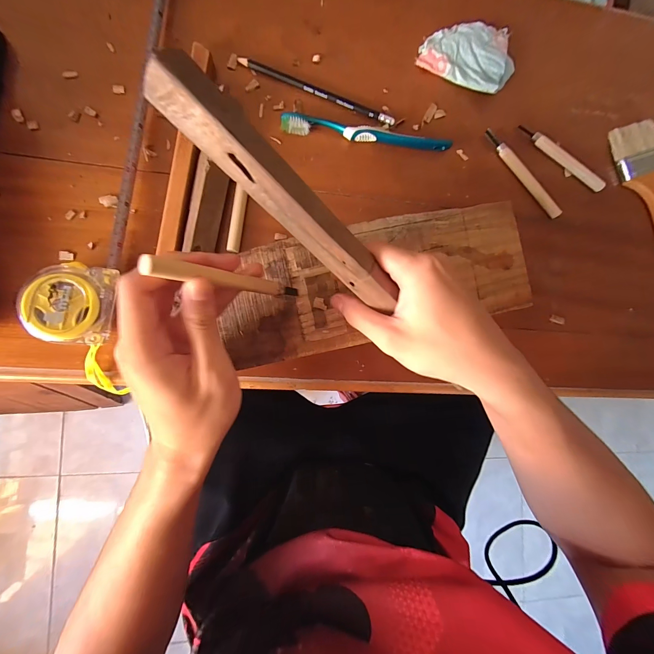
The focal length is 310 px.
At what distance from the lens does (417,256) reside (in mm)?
211

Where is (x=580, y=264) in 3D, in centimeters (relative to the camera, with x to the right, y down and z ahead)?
(30.4, -7.5, 36.8)

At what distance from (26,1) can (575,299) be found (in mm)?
645

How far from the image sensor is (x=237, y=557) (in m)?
0.354

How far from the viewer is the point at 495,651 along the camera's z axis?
205 millimetres

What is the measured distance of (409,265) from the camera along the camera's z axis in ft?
0.689

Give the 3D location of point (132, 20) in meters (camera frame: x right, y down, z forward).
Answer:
(-0.193, -0.304, 0.304)

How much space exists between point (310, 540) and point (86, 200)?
0.399 meters

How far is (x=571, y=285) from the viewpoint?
362 millimetres

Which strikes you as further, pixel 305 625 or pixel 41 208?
pixel 41 208

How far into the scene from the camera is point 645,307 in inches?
14.67

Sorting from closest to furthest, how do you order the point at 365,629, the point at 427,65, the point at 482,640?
1. the point at 482,640
2. the point at 365,629
3. the point at 427,65

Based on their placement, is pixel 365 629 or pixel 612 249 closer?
pixel 365 629

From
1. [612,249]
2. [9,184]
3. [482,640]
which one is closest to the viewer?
[482,640]

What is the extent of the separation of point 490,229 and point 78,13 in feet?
1.491

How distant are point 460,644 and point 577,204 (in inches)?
17.72

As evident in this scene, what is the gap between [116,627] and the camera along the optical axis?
0.751 ft

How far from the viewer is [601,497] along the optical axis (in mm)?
230

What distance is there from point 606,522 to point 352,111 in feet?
1.441

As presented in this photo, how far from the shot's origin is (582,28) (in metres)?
0.366

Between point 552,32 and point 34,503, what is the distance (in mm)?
2242

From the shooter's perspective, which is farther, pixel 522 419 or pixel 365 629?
pixel 365 629

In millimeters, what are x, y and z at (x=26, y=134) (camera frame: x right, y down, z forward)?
(-278, -178, 284)
